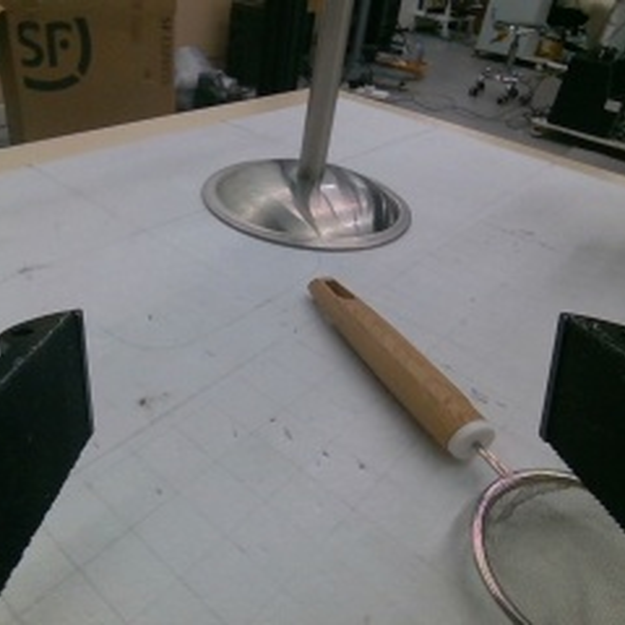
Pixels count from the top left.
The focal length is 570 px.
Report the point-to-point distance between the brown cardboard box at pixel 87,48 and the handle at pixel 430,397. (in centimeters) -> 182.6
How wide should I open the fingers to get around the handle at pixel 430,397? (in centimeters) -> 1.9
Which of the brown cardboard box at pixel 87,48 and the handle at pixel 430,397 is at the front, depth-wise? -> handle
